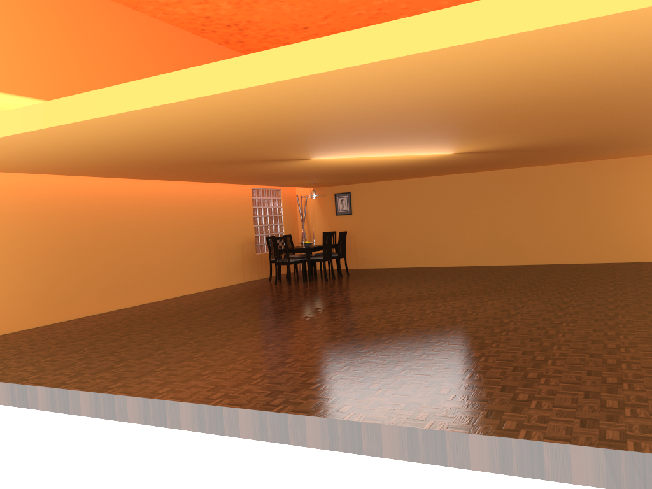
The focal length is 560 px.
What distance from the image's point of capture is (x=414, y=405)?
296 cm

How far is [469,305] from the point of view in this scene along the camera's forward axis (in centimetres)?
604

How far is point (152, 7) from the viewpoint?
8018 mm

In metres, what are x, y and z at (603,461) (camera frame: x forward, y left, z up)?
(2.29, -1.13, -0.88)

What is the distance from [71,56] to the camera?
708 cm

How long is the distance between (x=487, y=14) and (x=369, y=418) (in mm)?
1941

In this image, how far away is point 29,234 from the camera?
21.2 feet

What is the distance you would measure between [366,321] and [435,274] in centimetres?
422

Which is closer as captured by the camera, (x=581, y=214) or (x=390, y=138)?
(x=390, y=138)

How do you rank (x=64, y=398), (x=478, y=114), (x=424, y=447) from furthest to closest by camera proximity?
(x=478, y=114), (x=64, y=398), (x=424, y=447)

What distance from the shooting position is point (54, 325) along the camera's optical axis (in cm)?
659

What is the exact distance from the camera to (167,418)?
3342 millimetres

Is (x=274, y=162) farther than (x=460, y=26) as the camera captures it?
Yes

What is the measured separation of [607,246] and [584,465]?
26.2ft

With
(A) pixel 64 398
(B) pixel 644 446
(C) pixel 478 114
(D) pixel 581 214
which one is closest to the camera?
(B) pixel 644 446

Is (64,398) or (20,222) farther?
(20,222)

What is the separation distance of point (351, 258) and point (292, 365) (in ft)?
25.0

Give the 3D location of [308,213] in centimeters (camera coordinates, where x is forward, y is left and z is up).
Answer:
(1190, 37, 65)

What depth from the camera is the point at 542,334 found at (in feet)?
14.5

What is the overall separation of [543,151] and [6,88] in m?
6.46

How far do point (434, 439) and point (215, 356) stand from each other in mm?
2264

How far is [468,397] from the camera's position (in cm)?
303

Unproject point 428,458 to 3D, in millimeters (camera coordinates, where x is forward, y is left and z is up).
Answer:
(2628, -476, -994)
